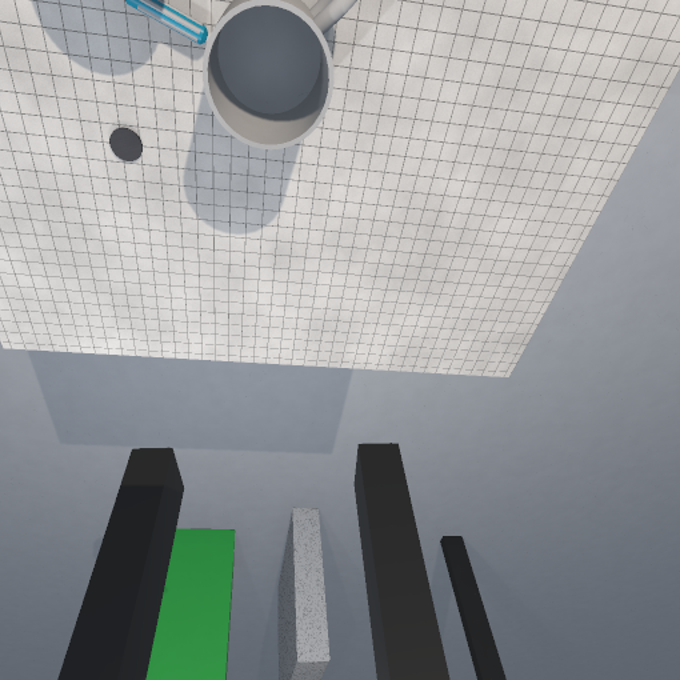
Distance the end effector must still advance to draw level with the mug?
Answer: 33.0 centimeters
does the coin fall within 24 centimeters of gripper tips
Yes or no?
Answer: no
left or right for the spot at pixel [400, 92]
Answer: right
Compute the distance along the gripper's forward axis from the finger tips to the spot at pixel [540, 196].
Answer: 34.3 centimeters
If the hand keeps moving straight where it points, how far until the fingertips are level with the spot at pixel [400, 92]?
Answer: 33.7 centimeters
